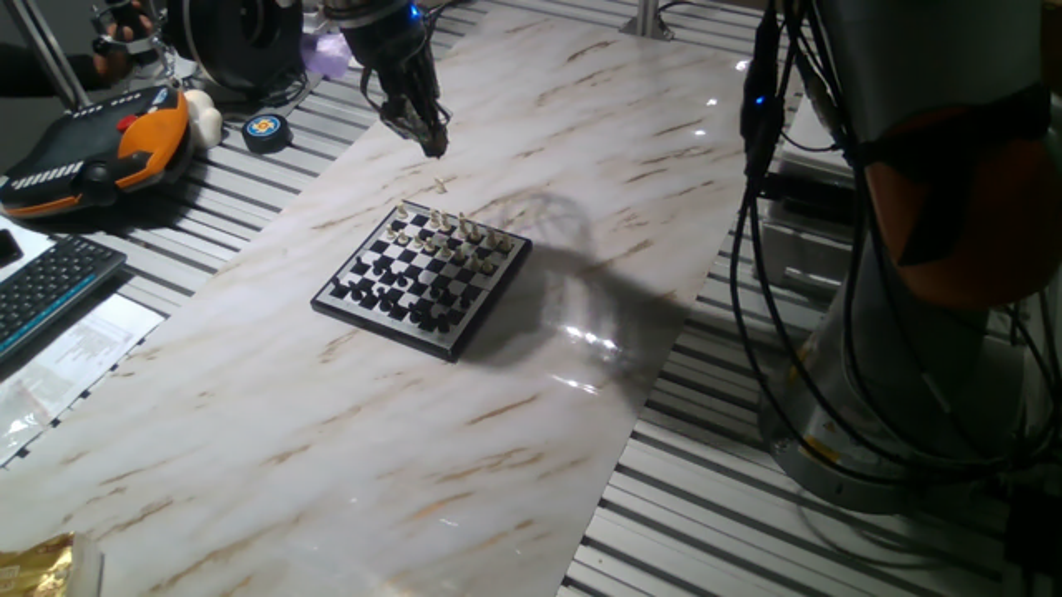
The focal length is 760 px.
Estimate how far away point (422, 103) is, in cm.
77.3
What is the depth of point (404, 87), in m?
0.74
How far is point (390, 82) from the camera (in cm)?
73.8
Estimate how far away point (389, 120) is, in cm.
74.2
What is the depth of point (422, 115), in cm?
78.4
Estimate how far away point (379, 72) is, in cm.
73.0
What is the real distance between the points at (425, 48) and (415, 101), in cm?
6.9
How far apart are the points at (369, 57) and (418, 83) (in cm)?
5.8
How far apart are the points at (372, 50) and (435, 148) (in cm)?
13.6
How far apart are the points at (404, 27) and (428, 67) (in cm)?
10.4
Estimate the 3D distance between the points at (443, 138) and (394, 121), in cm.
9.7
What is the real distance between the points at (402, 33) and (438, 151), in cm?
14.7
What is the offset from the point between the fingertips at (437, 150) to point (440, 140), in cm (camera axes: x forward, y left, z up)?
-0.3, -0.4, 1.0
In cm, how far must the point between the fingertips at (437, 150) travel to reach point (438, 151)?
1.5
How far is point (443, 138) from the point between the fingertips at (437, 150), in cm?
1.5
